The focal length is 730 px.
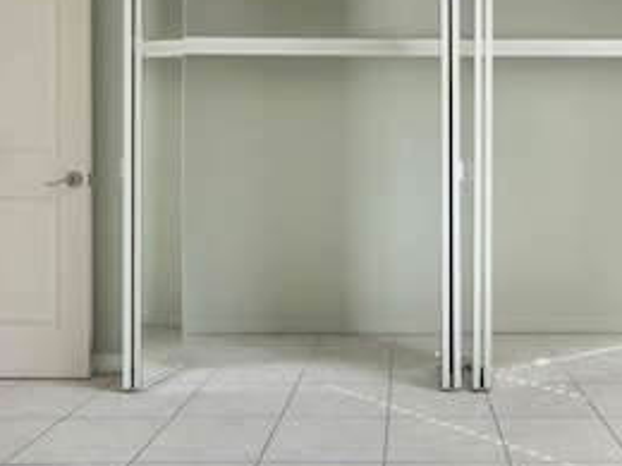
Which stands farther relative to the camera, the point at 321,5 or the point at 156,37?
the point at 321,5

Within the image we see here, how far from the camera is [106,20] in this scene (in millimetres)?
3895

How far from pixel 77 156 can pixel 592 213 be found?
9.27 feet

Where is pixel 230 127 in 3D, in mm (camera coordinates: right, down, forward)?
(-450, -635, 4446)

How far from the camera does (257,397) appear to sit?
11.2 feet

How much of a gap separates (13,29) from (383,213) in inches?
84.5

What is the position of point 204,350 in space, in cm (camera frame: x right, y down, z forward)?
(-55, 63, 427)

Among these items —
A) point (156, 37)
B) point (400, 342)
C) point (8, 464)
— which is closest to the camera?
point (8, 464)

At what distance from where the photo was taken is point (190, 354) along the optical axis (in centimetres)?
420

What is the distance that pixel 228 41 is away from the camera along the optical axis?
4.20 meters

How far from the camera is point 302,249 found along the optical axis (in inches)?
176

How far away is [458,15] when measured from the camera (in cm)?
320

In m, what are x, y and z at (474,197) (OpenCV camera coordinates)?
(0.76, -0.17, 3.28)

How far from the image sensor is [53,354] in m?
3.91

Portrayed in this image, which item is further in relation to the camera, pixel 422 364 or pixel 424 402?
pixel 422 364

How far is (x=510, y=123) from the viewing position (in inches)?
164

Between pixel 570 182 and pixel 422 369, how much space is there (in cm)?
145

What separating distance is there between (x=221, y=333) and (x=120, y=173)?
1209 mm

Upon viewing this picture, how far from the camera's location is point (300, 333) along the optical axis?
4.50 meters

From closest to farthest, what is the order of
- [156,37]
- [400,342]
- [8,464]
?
[8,464]
[156,37]
[400,342]

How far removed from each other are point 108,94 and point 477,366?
2.30 metres

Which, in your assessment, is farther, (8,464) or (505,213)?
(505,213)

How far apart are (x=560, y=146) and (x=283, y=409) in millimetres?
2208
